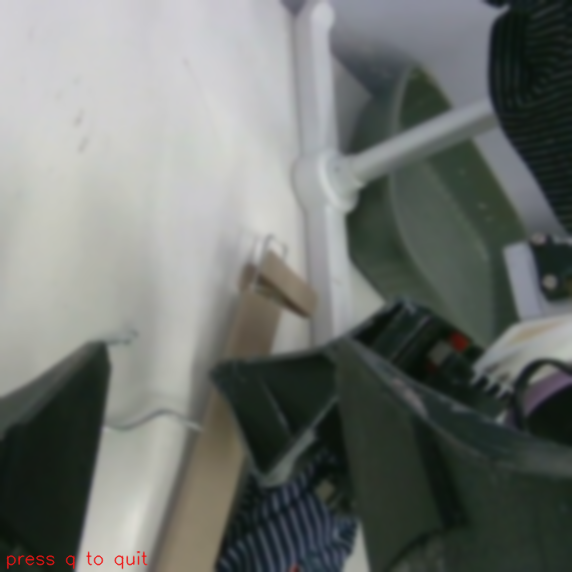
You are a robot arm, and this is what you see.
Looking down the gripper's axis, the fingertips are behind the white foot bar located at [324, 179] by 24.4 centimeters.
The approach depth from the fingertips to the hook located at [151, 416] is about 4.1 centimeters.
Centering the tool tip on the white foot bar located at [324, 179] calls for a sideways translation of 7.9 centimeters right.
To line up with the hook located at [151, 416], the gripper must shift left.
